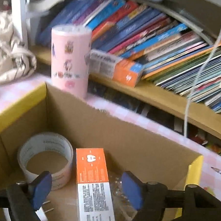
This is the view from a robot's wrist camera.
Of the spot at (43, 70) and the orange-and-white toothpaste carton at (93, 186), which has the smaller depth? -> The orange-and-white toothpaste carton at (93, 186).
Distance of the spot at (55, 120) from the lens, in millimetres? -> Approximately 279 mm.
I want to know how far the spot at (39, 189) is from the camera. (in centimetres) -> Approximately 9.3 cm.
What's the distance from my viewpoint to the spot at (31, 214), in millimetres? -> Approximately 58 mm.
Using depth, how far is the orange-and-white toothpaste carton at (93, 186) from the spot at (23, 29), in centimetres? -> Approximately 45.6 cm.
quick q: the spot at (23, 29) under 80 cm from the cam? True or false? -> True.
